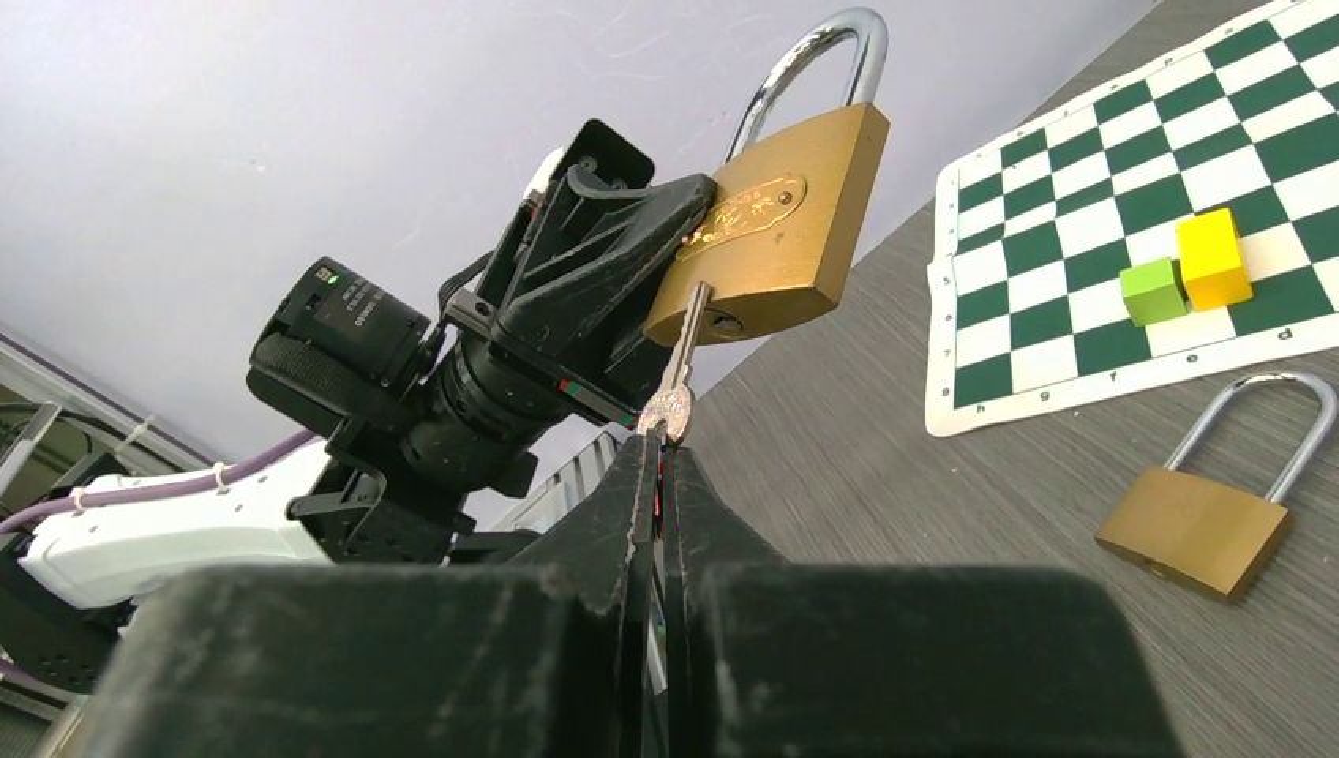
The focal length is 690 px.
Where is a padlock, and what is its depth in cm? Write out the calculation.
Pixel: (1197, 529)
Edge pixels: (1183, 441), (1290, 521)
Apparent size = √((1290 − 1183)² + (521 − 441)²) = 134 px
Actual size ≈ 5.6 cm
Distance = focal length × actual size ÷ apparent size = 690 × 5.6 ÷ 134 = 28.8 cm
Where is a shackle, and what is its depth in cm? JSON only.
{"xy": [1262, 379], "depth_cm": 32.1}
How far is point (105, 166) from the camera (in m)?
0.551
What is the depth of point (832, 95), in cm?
63.7
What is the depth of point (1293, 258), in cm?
35.2
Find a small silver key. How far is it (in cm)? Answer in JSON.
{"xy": [667, 409], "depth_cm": 14.7}
